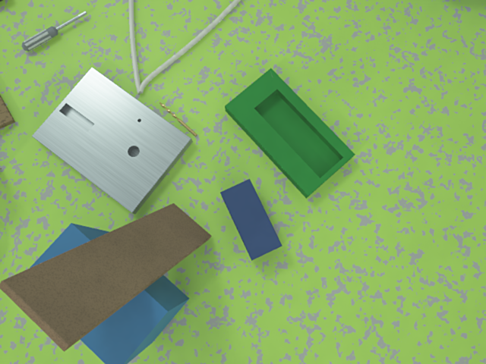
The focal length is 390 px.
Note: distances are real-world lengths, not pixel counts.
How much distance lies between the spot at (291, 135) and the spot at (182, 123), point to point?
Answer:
Around 12 cm.
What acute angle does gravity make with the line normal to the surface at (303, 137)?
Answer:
Around 0°.
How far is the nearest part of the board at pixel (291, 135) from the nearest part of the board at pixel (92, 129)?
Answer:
Around 5 cm.
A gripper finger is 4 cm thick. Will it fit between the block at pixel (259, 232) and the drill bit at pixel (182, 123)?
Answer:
Yes.
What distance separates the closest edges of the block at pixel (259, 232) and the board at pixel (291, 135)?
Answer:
Around 3 cm.
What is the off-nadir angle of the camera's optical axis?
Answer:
Around 12°.
